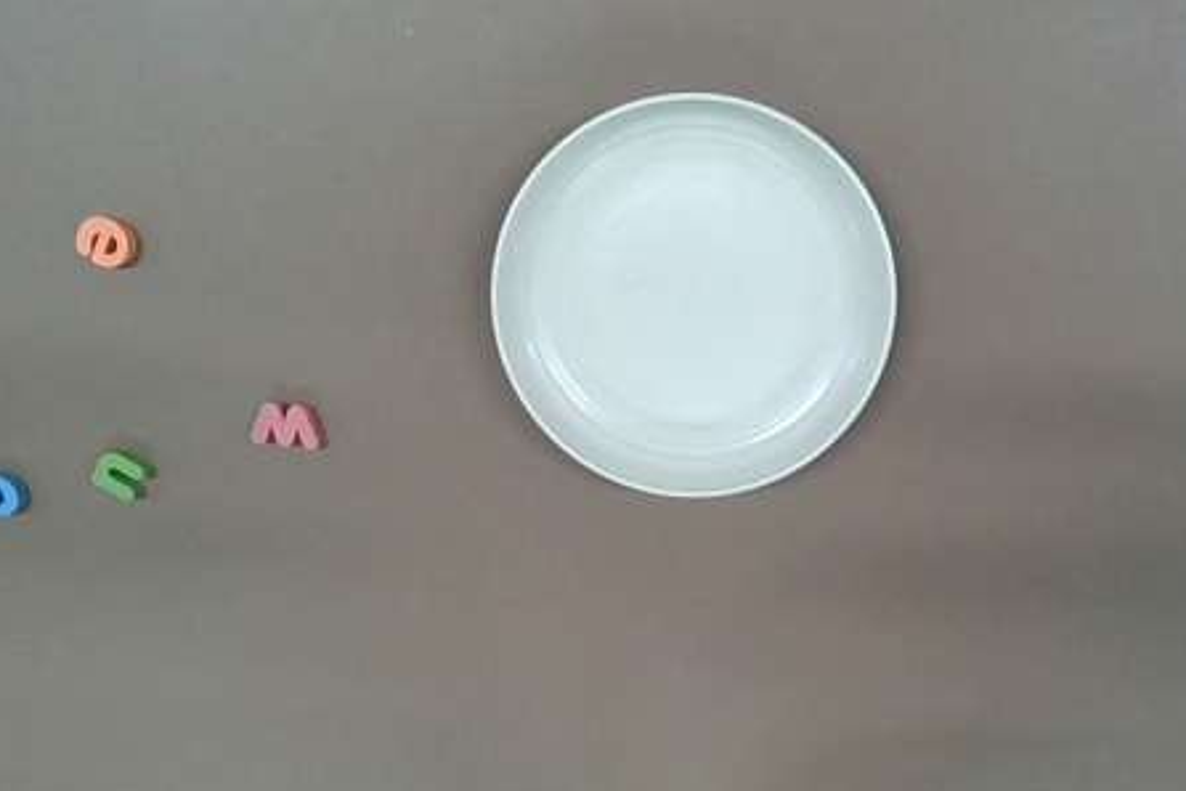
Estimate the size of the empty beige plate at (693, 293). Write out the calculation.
Actual span: about 19.9 cm
Opposite edges: (692, 94), (692, 497)
Span in pixels = 497 - 94 = 403 px
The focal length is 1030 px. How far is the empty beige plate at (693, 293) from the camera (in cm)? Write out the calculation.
Depth = focal length * actual span / span in pixels = 1030 * 19.9 / 403 = 50.9 cm
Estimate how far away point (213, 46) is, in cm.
49.0
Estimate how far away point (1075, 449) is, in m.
0.549
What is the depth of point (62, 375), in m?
0.543
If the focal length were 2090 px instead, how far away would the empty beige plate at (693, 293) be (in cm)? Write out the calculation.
Depth = focal length * actual span / span in pixels = 2090 * 19.9 / 403 = 103.2 cm
